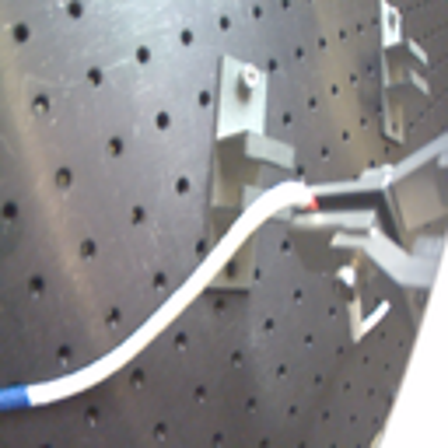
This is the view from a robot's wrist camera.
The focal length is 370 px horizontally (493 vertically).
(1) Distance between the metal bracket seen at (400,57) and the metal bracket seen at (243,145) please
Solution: About 7.3 in apart.
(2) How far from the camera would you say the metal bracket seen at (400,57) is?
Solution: The camera is 10.3 in from the metal bracket seen at (400,57).
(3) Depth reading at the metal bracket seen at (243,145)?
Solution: It's 6.2 in away.
